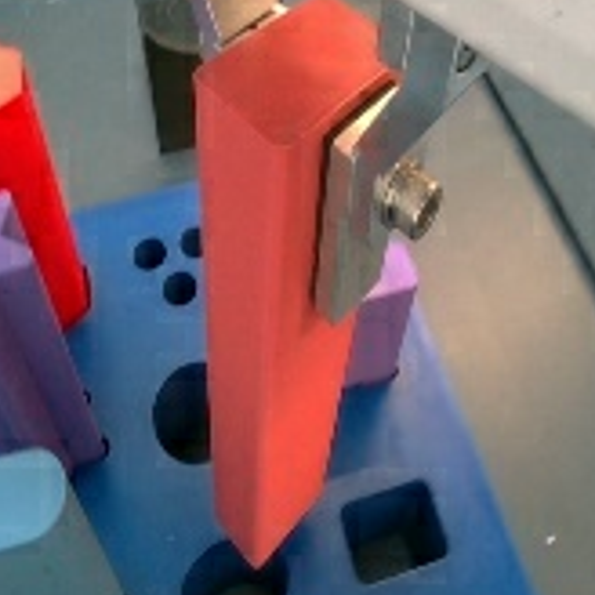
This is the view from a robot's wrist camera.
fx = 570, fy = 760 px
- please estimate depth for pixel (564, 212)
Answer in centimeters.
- 41.1 cm
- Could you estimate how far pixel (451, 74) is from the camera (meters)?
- 0.098 m
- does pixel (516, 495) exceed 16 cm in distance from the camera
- yes
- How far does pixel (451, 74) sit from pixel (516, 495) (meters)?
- 0.255 m
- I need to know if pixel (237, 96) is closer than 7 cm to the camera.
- no
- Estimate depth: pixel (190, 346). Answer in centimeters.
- 28.5 cm
